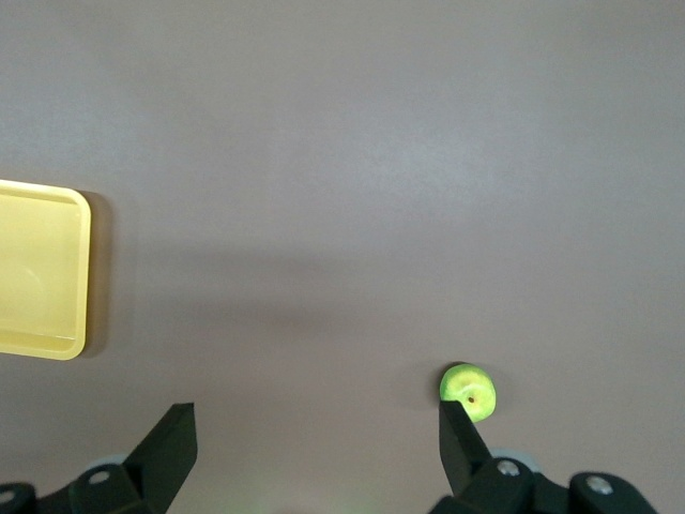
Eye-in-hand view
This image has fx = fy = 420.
The spot at pixel (x=421, y=496): less than 50 centimetres from camera?
A. No
B. Yes
Answer: A
the depth at the spot at pixel (x=534, y=265)?
A. 62.0 centimetres
B. 26.9 centimetres
C. 40.8 centimetres
Answer: A
Are the camera and the spot at pixel (x=352, y=195) separated by more than 30 centimetres?
A. No
B. Yes
Answer: B
Please tell me the depth of the spot at pixel (x=478, y=89) as seen from the camera.
A. 114.9 centimetres
B. 58.7 centimetres
Answer: B
Report the point-to-point distance between the spot at pixel (x=451, y=185) and the spot at pixel (x=478, y=89).
A. 14.0 centimetres
B. 23.3 centimetres
Answer: A
The spot at pixel (x=282, y=102) is how far from the camera?
A. 101.3 centimetres
B. 59.8 centimetres
Answer: B
Say the depth of the spot at pixel (x=273, y=276).
A. 63.5 centimetres
B. 31.4 centimetres
Answer: A
